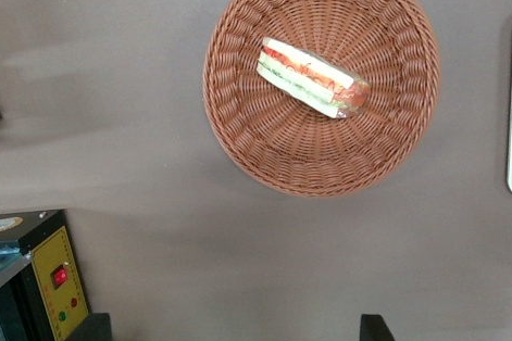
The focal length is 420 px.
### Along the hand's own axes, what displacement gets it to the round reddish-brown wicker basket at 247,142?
left by 17 millimeters / up by 41 millimeters / forward by 425 millimeters

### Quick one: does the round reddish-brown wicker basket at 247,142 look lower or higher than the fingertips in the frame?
higher

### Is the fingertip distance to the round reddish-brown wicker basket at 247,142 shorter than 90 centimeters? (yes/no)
yes

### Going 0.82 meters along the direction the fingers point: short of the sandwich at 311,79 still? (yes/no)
no

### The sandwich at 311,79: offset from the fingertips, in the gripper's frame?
right by 60 millimeters / up by 118 millimeters / forward by 337 millimeters

